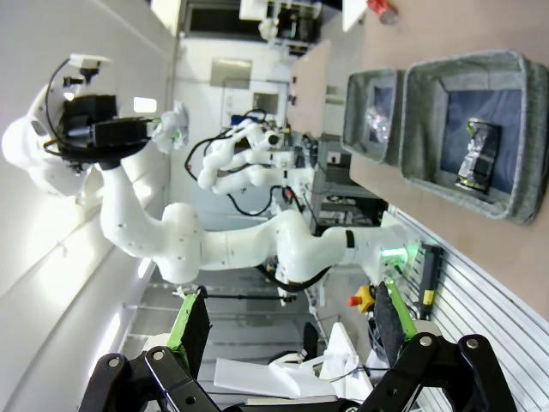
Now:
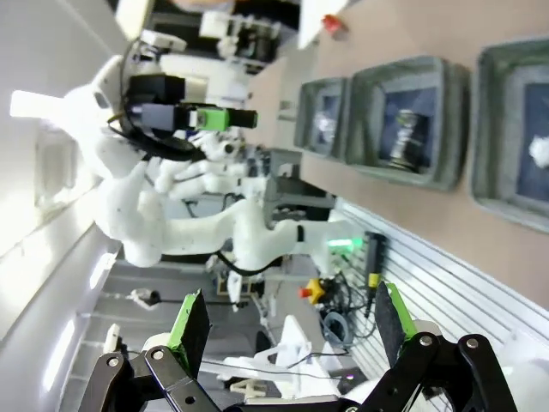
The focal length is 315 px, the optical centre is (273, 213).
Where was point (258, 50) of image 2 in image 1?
[300, 30]
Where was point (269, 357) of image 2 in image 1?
[314, 367]
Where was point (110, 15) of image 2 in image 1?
[145, 6]
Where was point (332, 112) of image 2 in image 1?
[385, 108]
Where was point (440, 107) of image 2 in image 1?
[522, 124]
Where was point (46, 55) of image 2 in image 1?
[78, 51]
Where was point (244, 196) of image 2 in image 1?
[290, 188]
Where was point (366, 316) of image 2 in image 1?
hidden
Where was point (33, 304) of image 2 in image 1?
[78, 299]
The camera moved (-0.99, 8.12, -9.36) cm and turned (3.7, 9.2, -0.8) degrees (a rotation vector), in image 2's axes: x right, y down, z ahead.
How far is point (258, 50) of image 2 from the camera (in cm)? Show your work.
Same point in image 1: (300, 30)
Lens distortion: too large to triangulate
Estimated depth ≈ 444.2 cm
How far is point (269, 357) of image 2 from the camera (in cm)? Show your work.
Same point in image 1: (314, 367)
Lens distortion: too large to triangulate
Estimated depth ≈ 115.2 cm
